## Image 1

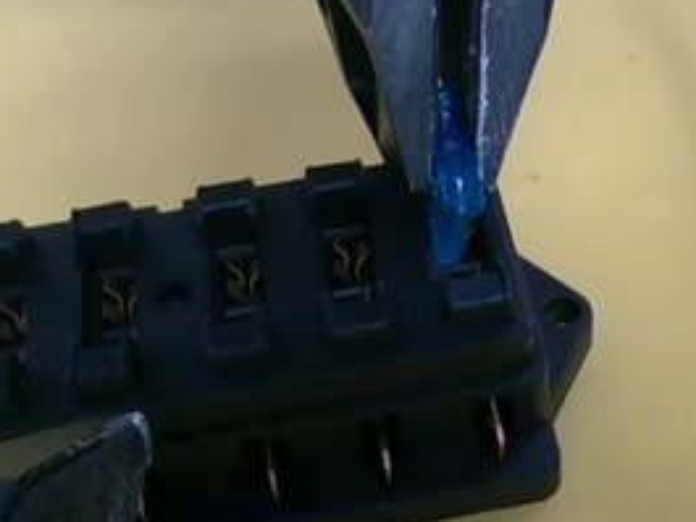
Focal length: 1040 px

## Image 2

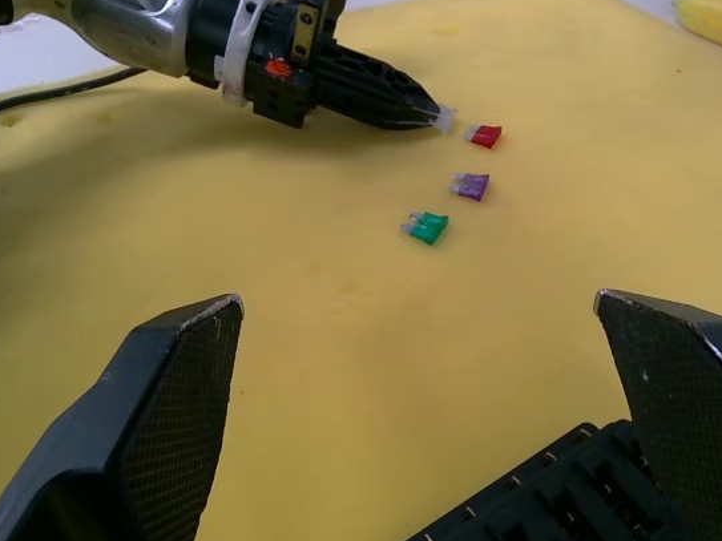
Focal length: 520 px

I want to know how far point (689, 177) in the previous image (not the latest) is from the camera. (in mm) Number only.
171
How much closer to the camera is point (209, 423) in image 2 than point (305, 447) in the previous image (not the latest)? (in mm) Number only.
46
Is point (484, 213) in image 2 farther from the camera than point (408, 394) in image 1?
yes
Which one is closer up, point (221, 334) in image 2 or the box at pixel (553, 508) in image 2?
point (221, 334) in image 2
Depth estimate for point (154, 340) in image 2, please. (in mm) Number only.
73
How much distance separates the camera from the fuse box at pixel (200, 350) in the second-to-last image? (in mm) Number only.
128
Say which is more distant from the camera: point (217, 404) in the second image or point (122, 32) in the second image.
point (122, 32) in the second image
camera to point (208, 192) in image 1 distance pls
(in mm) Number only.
141
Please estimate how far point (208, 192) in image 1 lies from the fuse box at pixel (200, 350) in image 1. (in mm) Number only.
24
